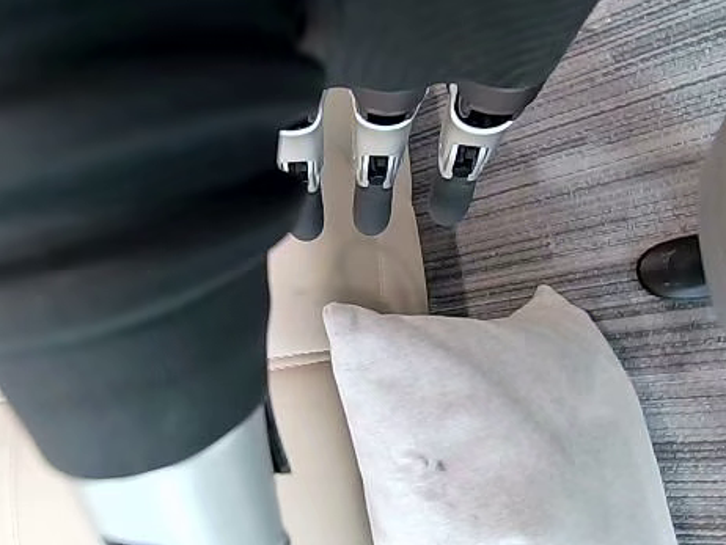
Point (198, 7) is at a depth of 4.8 cm.
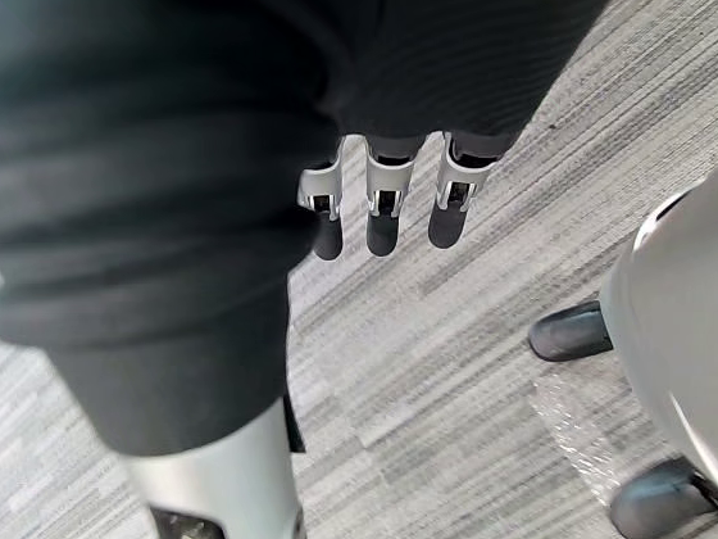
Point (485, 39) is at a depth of 6.9 cm.
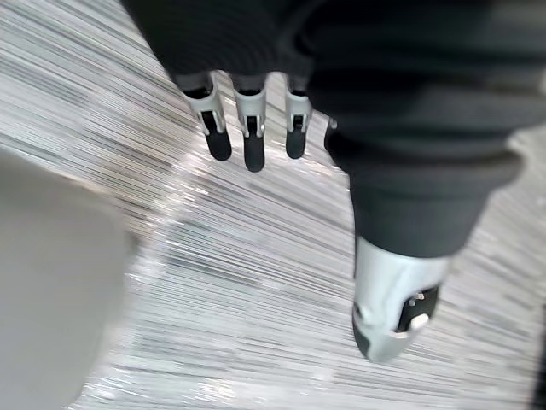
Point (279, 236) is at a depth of 64.3 cm.
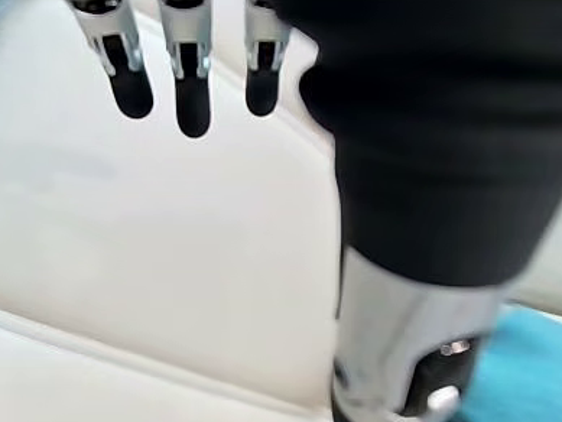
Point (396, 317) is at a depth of 7.8 cm.
